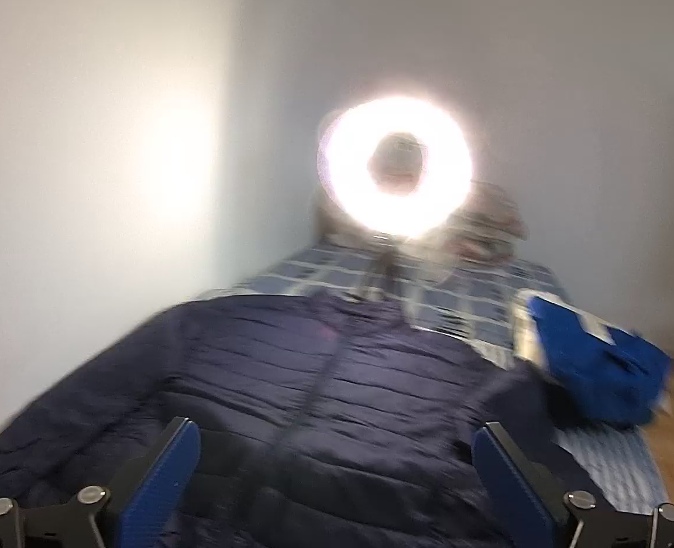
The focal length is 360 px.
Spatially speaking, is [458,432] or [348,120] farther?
[348,120]

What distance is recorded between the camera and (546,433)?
1.301 ft

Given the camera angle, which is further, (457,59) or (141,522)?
(457,59)

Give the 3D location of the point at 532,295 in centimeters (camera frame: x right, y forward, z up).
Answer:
(36.3, 60.6, -3.3)

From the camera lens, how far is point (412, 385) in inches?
20.43

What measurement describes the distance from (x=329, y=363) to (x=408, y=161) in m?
0.476

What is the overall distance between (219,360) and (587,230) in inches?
68.35

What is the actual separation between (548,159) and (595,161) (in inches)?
10.21

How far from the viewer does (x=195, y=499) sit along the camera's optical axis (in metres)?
0.287

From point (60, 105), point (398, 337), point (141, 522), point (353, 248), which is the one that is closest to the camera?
point (141, 522)

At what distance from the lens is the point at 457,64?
1445 mm

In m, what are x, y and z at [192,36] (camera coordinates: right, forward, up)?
(-0.290, 0.594, 0.505)

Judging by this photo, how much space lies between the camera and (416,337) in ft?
2.120

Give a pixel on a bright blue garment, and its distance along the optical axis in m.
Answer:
[600, 369], 0.465 m

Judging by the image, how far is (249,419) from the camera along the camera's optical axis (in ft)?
1.339

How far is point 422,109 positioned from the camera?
727 mm

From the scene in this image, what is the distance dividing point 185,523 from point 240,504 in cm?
5.8

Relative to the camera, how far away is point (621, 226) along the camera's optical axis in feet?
4.580
